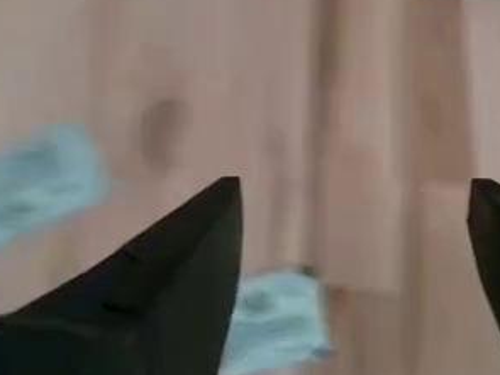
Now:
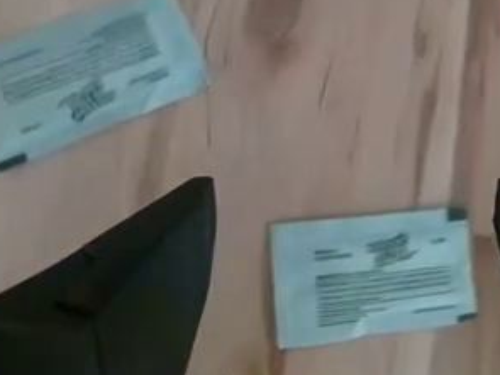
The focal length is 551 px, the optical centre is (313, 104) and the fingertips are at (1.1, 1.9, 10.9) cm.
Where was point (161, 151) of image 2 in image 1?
[73, 245]
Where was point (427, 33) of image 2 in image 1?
[276, 138]
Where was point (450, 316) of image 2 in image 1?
[306, 352]
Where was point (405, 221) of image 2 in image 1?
[265, 281]
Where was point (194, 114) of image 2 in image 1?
[98, 214]
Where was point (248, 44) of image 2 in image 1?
[138, 159]
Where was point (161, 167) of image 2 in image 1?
[74, 256]
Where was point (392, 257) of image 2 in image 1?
[257, 309]
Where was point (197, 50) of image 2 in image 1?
[99, 167]
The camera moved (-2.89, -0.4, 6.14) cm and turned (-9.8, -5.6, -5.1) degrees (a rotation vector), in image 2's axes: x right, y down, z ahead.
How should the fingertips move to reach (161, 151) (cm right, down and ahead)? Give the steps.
In image 1: (73, 245)
Lens distortion: small, but the shift is too small to rely on once the turn is undone
Depth: about 15.2 cm
Right of the camera = (x - centre x) * depth / focal length = (161 - 313) * 15.2 / 551 = -4.2 cm
Down from the camera = (y - centre y) * depth / focal length = (151 - 104) * 15.2 / 551 = 1.3 cm
Offset = (right, down, depth) - fingertips = (-4.2, 1.3, 15.2) - (1.1, 1.9, 10.9) = (-5.3, -0.6, 4.3) cm
Between the fingers? no
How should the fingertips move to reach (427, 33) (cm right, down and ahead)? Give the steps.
In image 1: (276, 138)
Lens distortion: small
With the camera's turn undone = (276, 138) rotated by (9.8, 5.6, 5.1) degrees = (331, 43)
Parallax in x = 331 - 427 = -96 px
Pixels from centre = 331 - 313 = 18 px
Depth = (focal length * move right - pixels from centre * move ahead) / parallax = (551 * (-2.89) - 18 * 6.14) / (-96) = (-1592.39 - 110.52) / (-96) = -1702.91 / (-96) = 17.7 cm
Right of the camera = (x - centre x) * depth / focal length = (427 - 313) * 17.7 / 551 = 3.7 cm
Down from the camera = (y - centre y) * depth / focal length = (33 - 104) * 17.7 / 551 = -2.3 cm
Offset = (right, down, depth) - fingertips = (3.7, -2.3, 17.7) - (1.1, 1.9, 10.9) = (2.6, -4.2, 6.8) cm
Between the fingers? no
